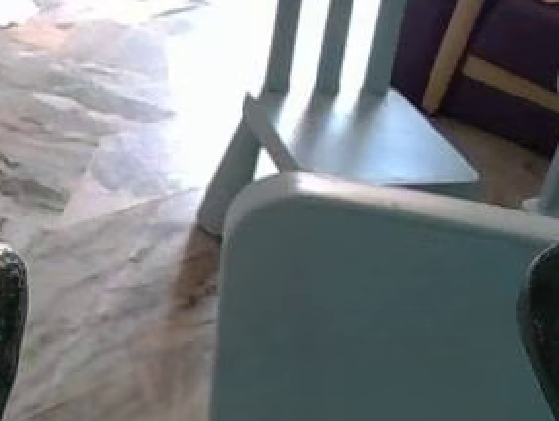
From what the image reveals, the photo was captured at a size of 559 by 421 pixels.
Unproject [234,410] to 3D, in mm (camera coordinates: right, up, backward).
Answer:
(-26, -115, -450)

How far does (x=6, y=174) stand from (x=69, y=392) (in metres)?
0.50

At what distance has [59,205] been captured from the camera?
4.455 feet

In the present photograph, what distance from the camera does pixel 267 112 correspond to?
47.13 inches

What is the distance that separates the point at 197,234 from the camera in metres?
1.38

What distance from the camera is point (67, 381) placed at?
1.07m

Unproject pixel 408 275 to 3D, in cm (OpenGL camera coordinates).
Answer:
(6.5, -3.4, -40.6)

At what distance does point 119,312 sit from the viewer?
1198 millimetres

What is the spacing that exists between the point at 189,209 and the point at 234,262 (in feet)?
3.40

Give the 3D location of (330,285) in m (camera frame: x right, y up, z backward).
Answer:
(0.026, -0.039, -0.411)

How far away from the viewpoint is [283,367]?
17.09 inches

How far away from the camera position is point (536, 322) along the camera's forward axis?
4.13 inches

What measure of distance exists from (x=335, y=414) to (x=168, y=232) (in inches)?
37.59

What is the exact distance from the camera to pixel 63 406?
1.04 m

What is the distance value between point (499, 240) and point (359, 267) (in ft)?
0.23

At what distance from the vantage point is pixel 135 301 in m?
1.23

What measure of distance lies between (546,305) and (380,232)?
29.8 cm
